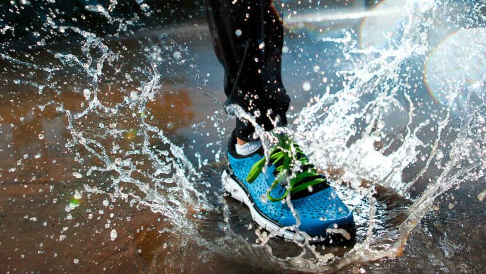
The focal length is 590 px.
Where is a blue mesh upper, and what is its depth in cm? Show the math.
Pixel: (306, 206)
Edge pixels: (232, 172), (349, 223)
Span in pixels = sqrt((349 - 232)**2 + (223 - 172)**2) = 128 px
Physical span ~ 19.8 cm
Depth = focal length * physical span / span in pixels = 590 * 19.8 / 128 = 91.3 cm
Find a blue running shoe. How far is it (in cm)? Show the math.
Pixel: (276, 190)
Edge pixels: (228, 158), (354, 234)
Span in pixels = sqrt((354 - 228)**2 + (234 - 158)**2) = 147 px
Physical span ~ 23.3 cm
Depth = focal length * physical span / span in pixels = 590 * 23.3 / 147 = 93.5 cm
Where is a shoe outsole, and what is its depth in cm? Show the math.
Pixel: (260, 217)
Edge pixels: (222, 181), (353, 240)
Span in pixels = sqrt((353 - 222)**2 + (240 - 181)**2) = 144 px
Physical span ~ 23.3 cm
Depth = focal length * physical span / span in pixels = 590 * 23.3 / 144 = 95.5 cm
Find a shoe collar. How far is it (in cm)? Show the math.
Pixel: (234, 150)
Edge pixels: (228, 143), (262, 155)
Span in pixels = sqrt((262 - 228)**2 + (155 - 143)**2) = 36 px
Physical span ~ 6.4 cm
Depth = focal length * physical span / span in pixels = 590 * 6.4 / 36 = 104.9 cm
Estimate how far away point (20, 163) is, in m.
1.172
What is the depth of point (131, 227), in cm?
95.1
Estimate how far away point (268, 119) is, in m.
0.955
